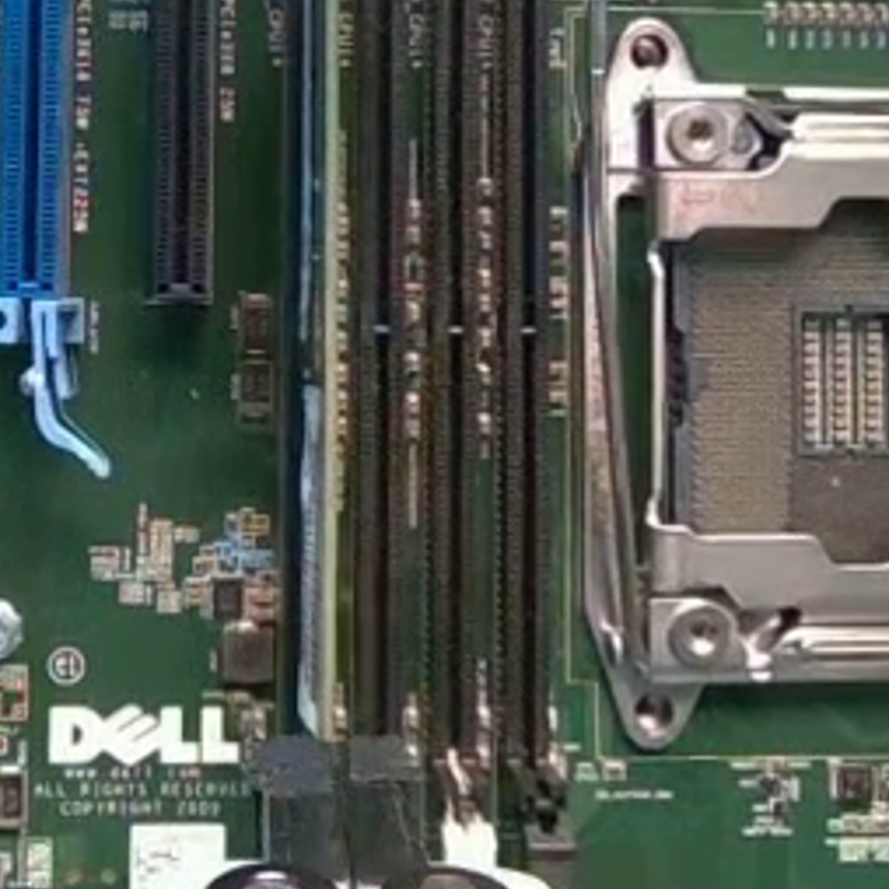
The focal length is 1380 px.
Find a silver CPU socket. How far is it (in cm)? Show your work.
Position in the image: (848, 376)
Endpoints: (847, 90), (853, 682)
Size in pixels = sqrt((853 - 847)**2 + (682 - 90)**2) = 592 px
Real size ~ 8.4 cm
Distance from the camera = focal length * real size / size in pixels = 1380 * 8.4 / 592 = 19.6 cm
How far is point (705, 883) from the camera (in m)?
0.195
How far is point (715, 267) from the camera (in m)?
0.196
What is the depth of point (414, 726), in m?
0.191
